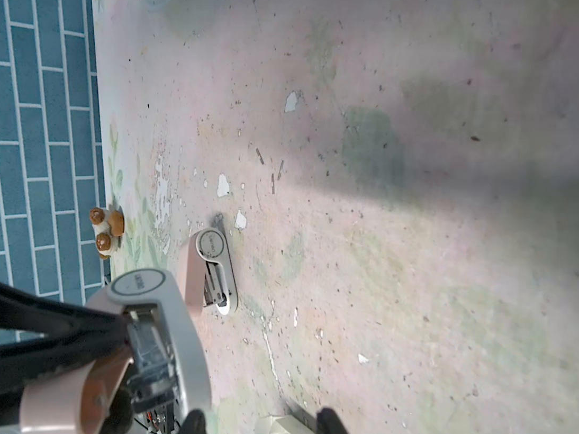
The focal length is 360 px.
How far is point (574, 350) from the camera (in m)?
0.11
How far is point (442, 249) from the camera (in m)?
0.14
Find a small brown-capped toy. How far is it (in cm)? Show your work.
Location: (107, 225)
Opposite edges: (104, 210), (114, 251)
Apparent size = √((114 − 104)² + (251 − 210)²) = 42 px
Real size ≈ 6.8 cm
Depth = focal length × real size ÷ apparent size = 360 × 6.8 ÷ 42 = 58.3 cm
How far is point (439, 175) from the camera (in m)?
0.14
